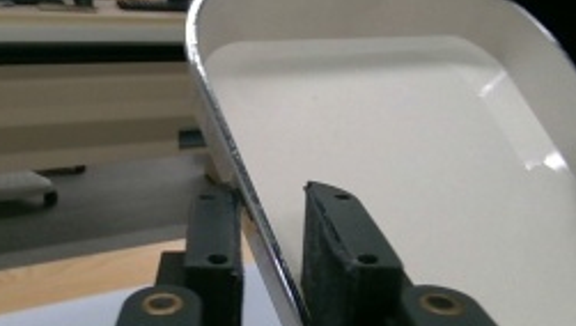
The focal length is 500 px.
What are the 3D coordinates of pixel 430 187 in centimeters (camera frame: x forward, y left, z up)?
(18.1, -4.9, -0.9)

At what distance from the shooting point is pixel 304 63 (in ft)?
0.637

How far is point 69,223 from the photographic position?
1.643m

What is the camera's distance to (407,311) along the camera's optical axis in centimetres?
7.0

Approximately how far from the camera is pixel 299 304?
3.68 inches

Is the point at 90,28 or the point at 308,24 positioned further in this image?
the point at 90,28

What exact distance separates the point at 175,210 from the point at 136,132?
52.9 cm

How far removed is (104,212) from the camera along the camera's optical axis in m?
1.760

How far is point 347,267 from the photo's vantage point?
0.252 ft

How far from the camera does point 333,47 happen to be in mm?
205

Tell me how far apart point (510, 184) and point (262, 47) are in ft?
0.342

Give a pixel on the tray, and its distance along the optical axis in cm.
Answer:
[421, 152], 18.9 cm

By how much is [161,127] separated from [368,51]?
129.1cm

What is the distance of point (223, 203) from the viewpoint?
98 millimetres

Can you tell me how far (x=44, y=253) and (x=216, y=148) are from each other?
1.551 m

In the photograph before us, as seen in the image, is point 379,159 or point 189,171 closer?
point 379,159

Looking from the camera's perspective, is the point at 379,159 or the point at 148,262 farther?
the point at 148,262

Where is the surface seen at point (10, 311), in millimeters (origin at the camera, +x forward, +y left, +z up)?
(364, 222, -118)
